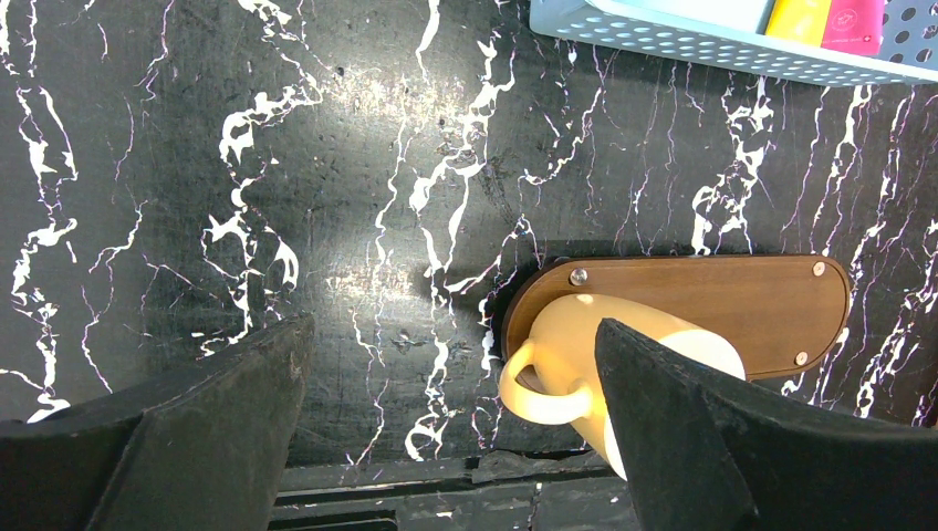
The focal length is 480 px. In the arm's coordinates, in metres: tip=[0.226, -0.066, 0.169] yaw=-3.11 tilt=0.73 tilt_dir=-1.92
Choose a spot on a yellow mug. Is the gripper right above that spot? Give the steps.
Yellow mug: at (555, 351)
Where the gripper would land: (377, 248)
Gap right in the image ≈ 0.082 m
Gap up in the image ≈ -0.047 m
Image right, in the arm's axes = (cos(yaw), sin(yaw)) = (cos(-3.11), sin(-3.11)) = (-1.000, -0.032)
Image up, in the arm's axes = (-sin(yaw), cos(yaw)) = (0.032, -1.000)
Move = gap right × image right + gap up × image up = 0.082 × (-1.000, -0.032) + (-0.047) × (0.032, -1.000) = (-0.084, 0.044) m
Target = tip + move = (0.226, -0.066) + (-0.084, 0.044) = (0.142, -0.022) m
Length of the move = √((-0.084)² + 0.044²) = 0.095 m
Lined up (within 0.02 m)? 0.095 ≥ 0.02, so no
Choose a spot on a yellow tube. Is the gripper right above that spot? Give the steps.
Yellow tube: at (792, 24)
Where the gripper would land: (377, 248)
Gap right in the image ≈ 0.285 m
Gap up in the image ≈ 0.145 m
Image right, in the arm's axes = (cos(yaw), sin(yaw)) = (cos(-3.11), sin(-3.11)) = (-1.000, -0.032)
Image up, in the arm's axes = (-sin(yaw), cos(yaw)) = (0.032, -1.000)
Move = gap right × image right + gap up × image up = 0.285 × (-1.000, -0.032) + 0.145 × (0.032, -1.000) = (-0.280, -0.154) m
Target = tip + move = (0.226, -0.066) + (-0.280, -0.154) = (-0.054, -0.220) m
Length of the move = √((-0.280)² + (-0.154)²) = 0.320 m
Lined up (within 0.02 m)? 0.320 ≥ 0.02, so no
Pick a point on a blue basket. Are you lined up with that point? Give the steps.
Blue basket: at (607, 22)
Where the gripper would land: (377, 248)
Gap right in the image ≈ 0.114 m
Gap up in the image ≈ 0.122 m
Image right, in the arm's axes = (cos(yaw), sin(yaw)) = (cos(-3.11), sin(-3.11)) = (-1.000, -0.032)
Image up, in the arm's axes = (-sin(yaw), cos(yaw)) = (0.032, -1.000)
Move = gap right × image right + gap up × image up = 0.114 × (-1.000, -0.032) + 0.122 × (0.032, -1.000) = (-0.110, -0.126) m
Target = tip + move = (0.226, -0.066) + (-0.110, -0.126) = (0.116, -0.192) m
Length of the move = √((-0.110)² + (-0.126)²) = 0.167 m
Lined up (within 0.02 m)? 0.167 ≥ 0.02, so no
